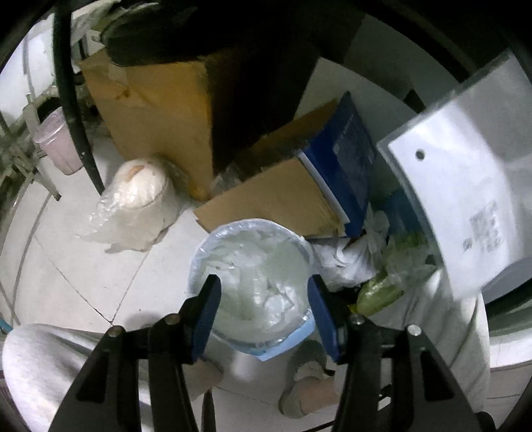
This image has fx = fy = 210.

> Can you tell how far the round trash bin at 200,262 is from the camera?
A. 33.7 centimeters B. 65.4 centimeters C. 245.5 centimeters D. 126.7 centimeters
A. 33.7 centimeters
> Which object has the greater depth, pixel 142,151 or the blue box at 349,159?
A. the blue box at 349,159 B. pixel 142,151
B. pixel 142,151
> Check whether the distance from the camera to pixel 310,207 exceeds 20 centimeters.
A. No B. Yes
B. Yes
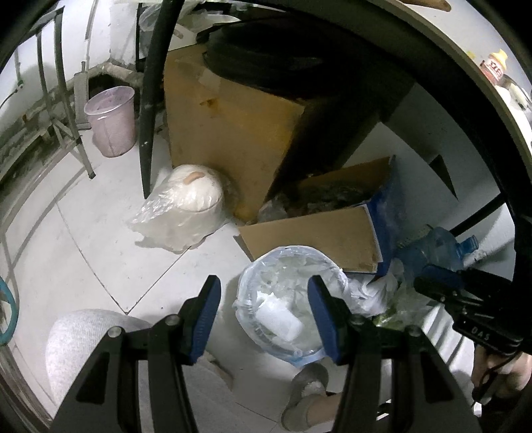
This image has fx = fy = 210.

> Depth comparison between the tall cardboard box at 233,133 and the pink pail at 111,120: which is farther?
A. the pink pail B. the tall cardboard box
A. the pink pail
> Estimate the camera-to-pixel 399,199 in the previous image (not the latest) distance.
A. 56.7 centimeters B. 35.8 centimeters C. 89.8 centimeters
A. 56.7 centimeters
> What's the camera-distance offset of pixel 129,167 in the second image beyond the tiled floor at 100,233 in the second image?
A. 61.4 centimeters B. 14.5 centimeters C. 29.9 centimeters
B. 14.5 centimeters
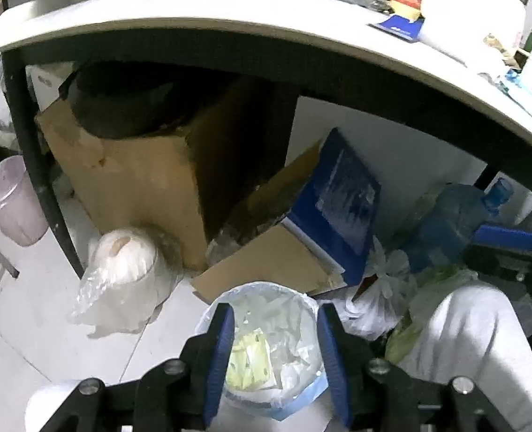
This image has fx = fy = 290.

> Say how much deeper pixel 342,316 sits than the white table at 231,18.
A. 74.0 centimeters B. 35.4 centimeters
B. 35.4 centimeters
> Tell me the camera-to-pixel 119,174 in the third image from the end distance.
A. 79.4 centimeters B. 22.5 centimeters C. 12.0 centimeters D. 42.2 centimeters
D. 42.2 centimeters
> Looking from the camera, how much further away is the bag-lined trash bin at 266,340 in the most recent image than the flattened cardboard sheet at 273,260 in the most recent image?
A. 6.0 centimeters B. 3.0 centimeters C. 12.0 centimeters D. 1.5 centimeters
C. 12.0 centimeters
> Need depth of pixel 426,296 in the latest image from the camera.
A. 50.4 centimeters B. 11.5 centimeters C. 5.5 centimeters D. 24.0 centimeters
A. 50.4 centimeters
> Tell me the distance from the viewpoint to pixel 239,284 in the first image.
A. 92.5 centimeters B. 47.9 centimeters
B. 47.9 centimeters
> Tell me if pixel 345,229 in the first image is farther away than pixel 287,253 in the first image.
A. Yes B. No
B. No
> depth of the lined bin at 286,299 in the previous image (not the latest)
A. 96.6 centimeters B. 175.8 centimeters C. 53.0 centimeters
C. 53.0 centimeters
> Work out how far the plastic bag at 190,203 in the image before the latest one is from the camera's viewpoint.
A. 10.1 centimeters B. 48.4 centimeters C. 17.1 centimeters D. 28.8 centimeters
B. 48.4 centimeters
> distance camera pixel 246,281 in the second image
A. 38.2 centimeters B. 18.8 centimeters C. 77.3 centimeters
A. 38.2 centimeters
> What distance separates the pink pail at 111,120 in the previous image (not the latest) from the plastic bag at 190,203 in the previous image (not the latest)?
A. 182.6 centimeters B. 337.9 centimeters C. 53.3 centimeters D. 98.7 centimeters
C. 53.3 centimeters
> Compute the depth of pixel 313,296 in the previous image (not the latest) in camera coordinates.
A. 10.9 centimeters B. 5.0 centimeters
A. 10.9 centimeters
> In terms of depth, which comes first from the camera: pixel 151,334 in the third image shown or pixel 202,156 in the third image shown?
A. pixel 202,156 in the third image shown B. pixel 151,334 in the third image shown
A. pixel 202,156 in the third image shown
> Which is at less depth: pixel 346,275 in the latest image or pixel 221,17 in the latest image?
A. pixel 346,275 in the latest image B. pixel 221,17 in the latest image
B. pixel 221,17 in the latest image
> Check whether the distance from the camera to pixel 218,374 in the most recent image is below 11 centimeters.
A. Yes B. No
A. Yes
